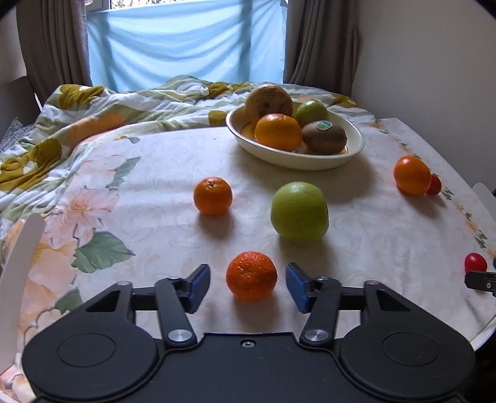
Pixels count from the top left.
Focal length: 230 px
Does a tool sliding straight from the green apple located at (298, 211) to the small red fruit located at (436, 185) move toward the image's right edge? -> yes
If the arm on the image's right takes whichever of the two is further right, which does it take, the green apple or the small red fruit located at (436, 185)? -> the small red fruit
